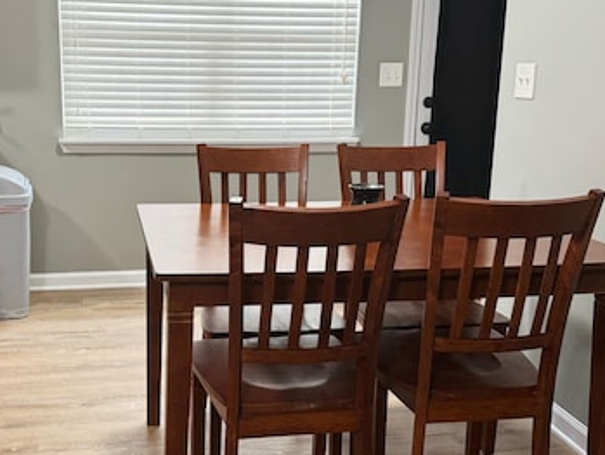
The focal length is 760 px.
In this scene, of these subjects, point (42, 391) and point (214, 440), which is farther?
point (42, 391)

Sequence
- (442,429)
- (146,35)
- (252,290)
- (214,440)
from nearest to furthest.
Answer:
(252,290), (214,440), (442,429), (146,35)

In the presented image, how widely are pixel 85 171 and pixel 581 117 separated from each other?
101 inches

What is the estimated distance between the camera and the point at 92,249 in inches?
163

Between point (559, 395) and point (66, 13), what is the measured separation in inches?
116

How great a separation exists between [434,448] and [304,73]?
2370mm

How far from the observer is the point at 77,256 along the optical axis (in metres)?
4.14

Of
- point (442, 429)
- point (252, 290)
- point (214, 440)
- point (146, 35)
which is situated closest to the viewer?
point (252, 290)

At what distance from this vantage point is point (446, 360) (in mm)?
2116

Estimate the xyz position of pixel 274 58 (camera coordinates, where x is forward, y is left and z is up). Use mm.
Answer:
(4224, 159, 944)

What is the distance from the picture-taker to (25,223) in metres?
3.60

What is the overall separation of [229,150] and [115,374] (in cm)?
108

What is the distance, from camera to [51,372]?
3042mm

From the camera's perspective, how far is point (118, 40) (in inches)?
156

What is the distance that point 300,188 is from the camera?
2732 mm

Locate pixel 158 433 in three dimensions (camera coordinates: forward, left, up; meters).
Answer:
(2.59, 0.50, -0.71)

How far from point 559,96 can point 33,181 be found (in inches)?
106

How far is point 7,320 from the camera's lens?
3618mm

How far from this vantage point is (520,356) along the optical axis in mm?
2201

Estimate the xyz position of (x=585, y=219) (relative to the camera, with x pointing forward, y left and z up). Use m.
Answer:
(1.82, -0.65, 0.02)

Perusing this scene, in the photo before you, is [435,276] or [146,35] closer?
[435,276]

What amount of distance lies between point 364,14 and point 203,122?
108 centimetres

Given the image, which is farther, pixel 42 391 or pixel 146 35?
pixel 146 35
